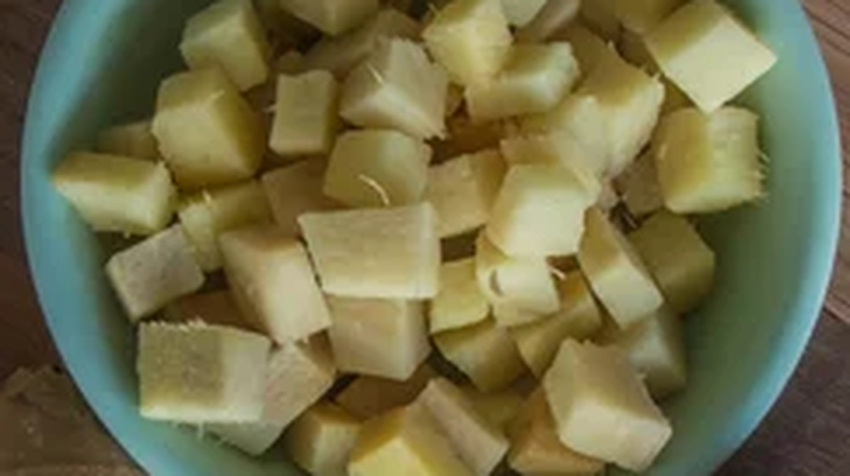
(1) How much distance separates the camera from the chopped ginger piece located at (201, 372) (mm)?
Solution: 259 millimeters
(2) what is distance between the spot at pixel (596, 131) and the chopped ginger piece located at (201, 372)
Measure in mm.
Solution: 44 millimeters
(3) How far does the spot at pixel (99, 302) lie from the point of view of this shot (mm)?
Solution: 267 millimeters
